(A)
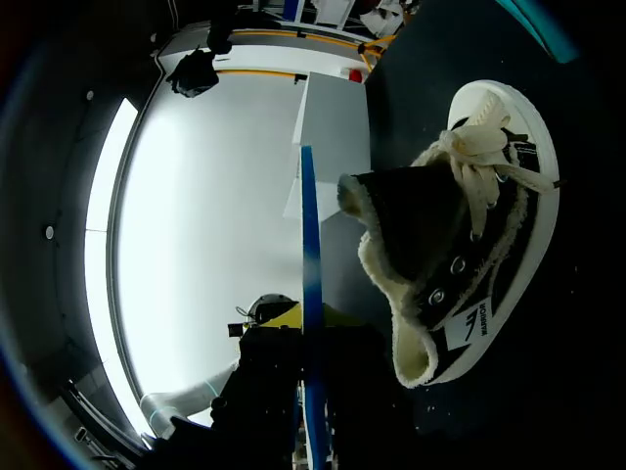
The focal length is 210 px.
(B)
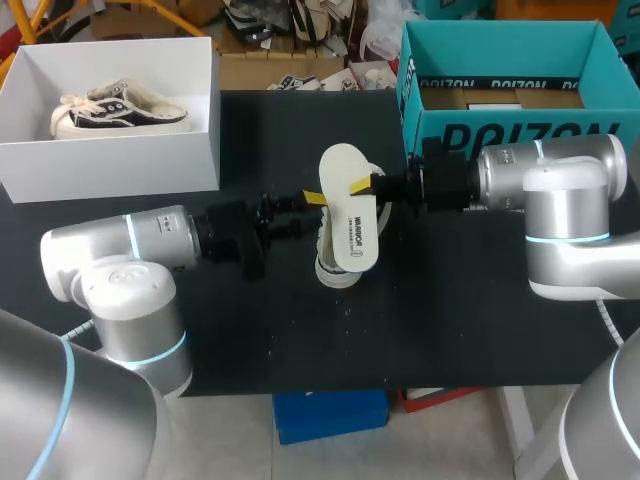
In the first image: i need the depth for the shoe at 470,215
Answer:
0.08 metres
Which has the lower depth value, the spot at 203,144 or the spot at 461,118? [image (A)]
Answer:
the spot at 461,118
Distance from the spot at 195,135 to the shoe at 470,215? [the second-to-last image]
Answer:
2.03 metres
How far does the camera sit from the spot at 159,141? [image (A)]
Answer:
1.45 metres
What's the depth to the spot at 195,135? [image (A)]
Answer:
1.51 metres
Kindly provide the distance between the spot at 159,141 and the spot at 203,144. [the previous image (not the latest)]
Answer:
0.53 metres
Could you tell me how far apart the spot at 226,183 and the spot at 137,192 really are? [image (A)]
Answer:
0.96 metres
